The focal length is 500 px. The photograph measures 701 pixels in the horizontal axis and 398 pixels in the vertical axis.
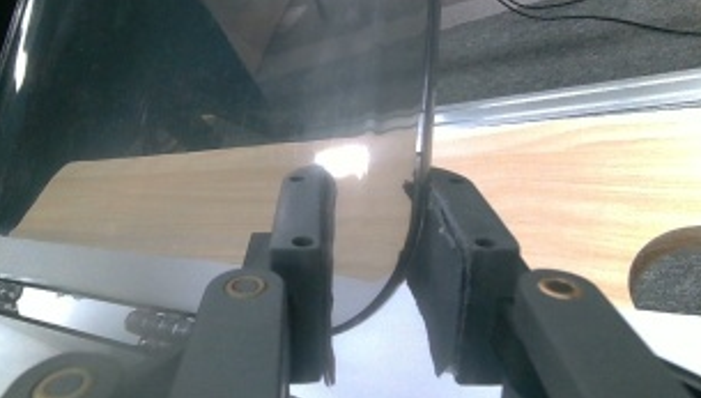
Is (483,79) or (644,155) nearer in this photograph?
(644,155)

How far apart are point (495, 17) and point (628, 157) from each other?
1.229 m

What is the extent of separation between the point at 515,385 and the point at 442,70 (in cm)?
132.5

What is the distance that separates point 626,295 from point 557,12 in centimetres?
121.4

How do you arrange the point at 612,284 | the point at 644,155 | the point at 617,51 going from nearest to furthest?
the point at 612,284, the point at 644,155, the point at 617,51

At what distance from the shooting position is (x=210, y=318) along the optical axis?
0.064 meters

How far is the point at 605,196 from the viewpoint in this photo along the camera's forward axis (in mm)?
223

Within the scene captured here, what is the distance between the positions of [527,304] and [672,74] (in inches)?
43.85

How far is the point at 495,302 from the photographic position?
78mm

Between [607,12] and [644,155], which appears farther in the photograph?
[607,12]

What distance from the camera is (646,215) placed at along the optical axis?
210mm

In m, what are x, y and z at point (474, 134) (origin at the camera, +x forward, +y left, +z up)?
(0.279, -0.069, 0.036)

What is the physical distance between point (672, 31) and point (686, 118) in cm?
102.6

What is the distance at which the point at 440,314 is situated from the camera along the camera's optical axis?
0.280 ft

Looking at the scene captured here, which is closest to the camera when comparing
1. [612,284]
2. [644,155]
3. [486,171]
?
[612,284]

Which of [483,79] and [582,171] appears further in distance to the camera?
[483,79]

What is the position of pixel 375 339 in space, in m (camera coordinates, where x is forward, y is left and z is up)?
(0.205, -0.010, -0.056)

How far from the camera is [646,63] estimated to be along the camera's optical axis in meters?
1.035

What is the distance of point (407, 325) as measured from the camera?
0.662 ft

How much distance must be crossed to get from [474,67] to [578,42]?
24.0cm

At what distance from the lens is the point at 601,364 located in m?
0.057

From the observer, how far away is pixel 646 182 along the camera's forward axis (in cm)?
21.7

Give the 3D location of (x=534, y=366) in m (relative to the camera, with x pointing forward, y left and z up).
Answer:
(0.064, -0.023, -0.021)
